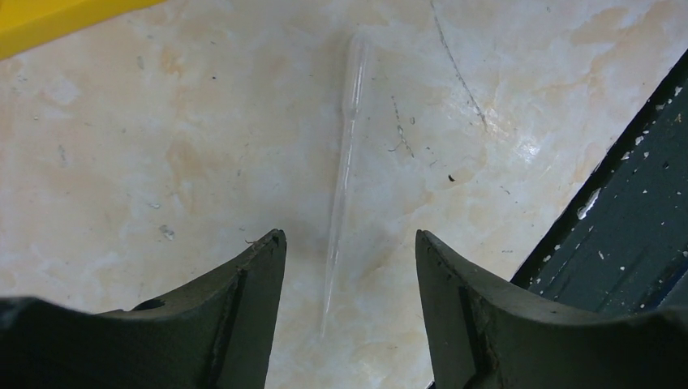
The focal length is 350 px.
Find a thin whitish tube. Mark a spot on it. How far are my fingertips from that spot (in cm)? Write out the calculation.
Where the fingertips would meet: pixel (349, 240), depth ≈ 14.9 cm
Thin whitish tube: pixel (359, 46), depth ≈ 17.2 cm
Forward = object depth - fingertip depth = 17.2 - 14.9 = 2.3 cm
Right of the fingertips ≈ 0.5 cm
Down from the fingertips ≈ -9.2 cm
Distance = √(forward² + right² + down²) = √(2.3² + 0.5² + (-9.2)²) = 9.5 cm
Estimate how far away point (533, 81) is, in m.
0.175
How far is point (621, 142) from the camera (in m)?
0.180
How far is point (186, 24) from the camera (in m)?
0.170
